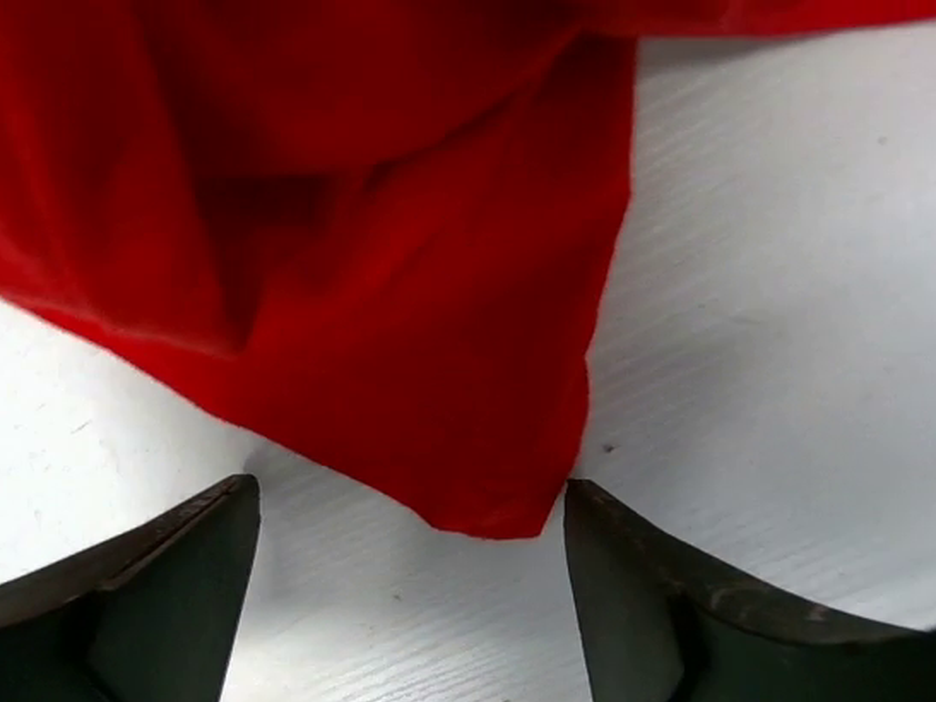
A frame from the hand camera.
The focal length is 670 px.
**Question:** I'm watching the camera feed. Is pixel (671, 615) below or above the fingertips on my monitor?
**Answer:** Below.

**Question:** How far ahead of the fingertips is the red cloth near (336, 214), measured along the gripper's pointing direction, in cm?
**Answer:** 1.8 cm.

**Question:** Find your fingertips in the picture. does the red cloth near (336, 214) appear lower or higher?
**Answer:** Higher.

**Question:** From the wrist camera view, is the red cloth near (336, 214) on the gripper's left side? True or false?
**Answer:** True.

